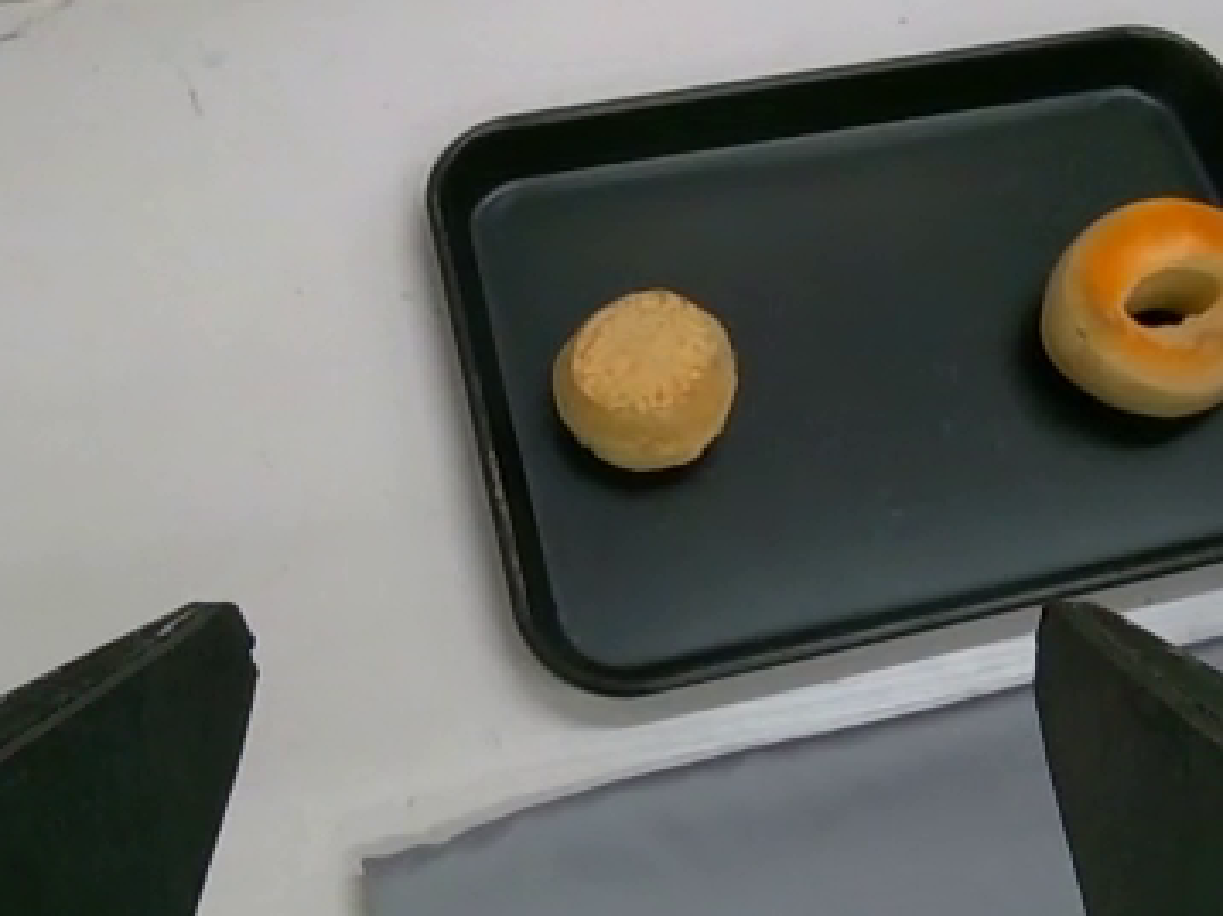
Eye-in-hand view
what depth is the donut at
Measure in centimeters. Roughly is fine. Reply in plain English.
Depth: 52 centimeters.

Give your best guess for how wide the bun is. Measure in centimeters. Roughly is fine. Reply in plain English.
Somewhere near 6 centimeters.

Depth to the bun, please. Measure in centimeters. Roughly is fine. Reply in plain English.
46 centimeters or so.

